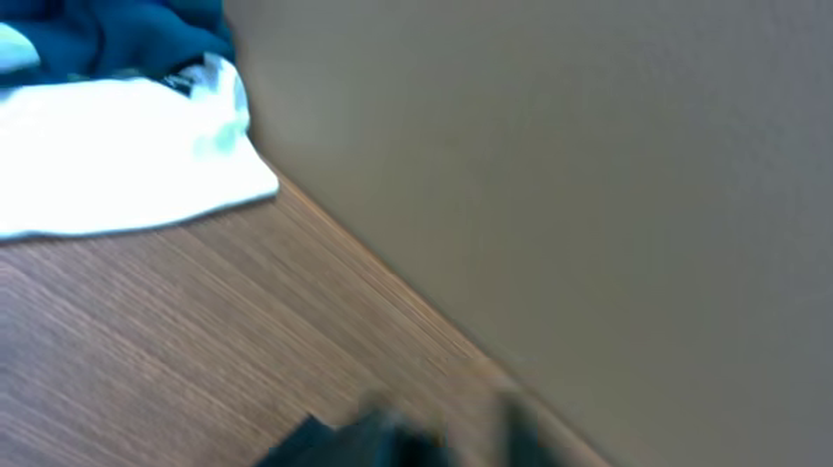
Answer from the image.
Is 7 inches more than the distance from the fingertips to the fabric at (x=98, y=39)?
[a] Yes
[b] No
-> [b]
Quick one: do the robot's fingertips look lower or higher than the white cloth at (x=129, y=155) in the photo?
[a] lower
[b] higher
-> [a]
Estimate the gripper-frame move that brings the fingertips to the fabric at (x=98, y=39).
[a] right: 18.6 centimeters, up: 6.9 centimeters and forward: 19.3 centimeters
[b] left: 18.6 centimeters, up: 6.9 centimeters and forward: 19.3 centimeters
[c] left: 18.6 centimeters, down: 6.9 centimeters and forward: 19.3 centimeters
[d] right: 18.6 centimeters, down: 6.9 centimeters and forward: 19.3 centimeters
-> [b]
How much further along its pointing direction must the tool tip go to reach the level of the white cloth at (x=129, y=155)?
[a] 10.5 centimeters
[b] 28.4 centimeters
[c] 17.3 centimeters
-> [c]
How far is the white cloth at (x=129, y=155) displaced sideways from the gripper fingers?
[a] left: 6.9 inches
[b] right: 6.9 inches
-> [a]
